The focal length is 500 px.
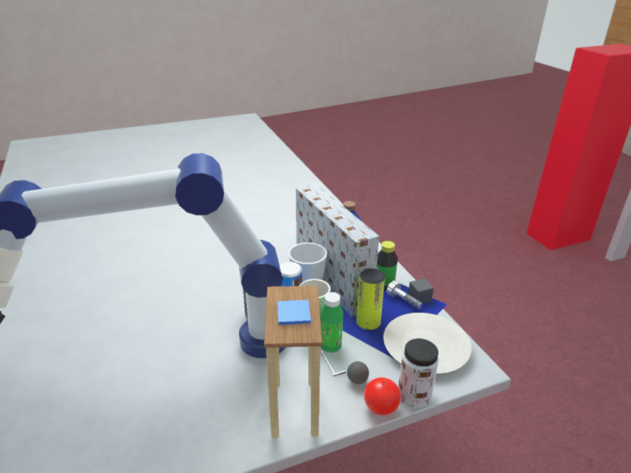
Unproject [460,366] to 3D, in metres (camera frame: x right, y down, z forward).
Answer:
(0.284, 0.255, 0.989)

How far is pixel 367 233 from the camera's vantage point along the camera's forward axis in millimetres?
1062

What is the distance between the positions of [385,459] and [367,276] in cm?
78.1

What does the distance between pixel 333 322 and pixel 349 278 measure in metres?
0.131

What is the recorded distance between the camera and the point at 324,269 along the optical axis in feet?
3.965

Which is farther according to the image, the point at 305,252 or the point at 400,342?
the point at 305,252

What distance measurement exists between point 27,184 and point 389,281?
31.08 inches

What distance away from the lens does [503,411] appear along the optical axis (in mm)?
1697

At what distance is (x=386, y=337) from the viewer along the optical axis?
105.9 cm

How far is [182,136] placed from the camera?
6.919ft

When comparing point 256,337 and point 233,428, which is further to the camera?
point 256,337

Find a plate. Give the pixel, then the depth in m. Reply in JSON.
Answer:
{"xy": [431, 330], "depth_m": 1.097}

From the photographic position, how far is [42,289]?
3.990ft

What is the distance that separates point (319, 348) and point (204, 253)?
678 mm

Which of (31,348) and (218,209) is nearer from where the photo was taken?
(218,209)

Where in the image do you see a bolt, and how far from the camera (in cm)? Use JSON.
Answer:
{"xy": [397, 291], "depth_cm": 118.3}

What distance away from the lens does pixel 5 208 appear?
2.851 feet

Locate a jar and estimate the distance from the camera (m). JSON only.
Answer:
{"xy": [418, 372], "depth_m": 0.874}

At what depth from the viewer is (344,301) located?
1.153 m

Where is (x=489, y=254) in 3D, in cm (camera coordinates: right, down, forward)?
(86.9, 8.9, 251.7)

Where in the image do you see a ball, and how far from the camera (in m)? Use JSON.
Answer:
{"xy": [358, 372], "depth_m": 0.950}
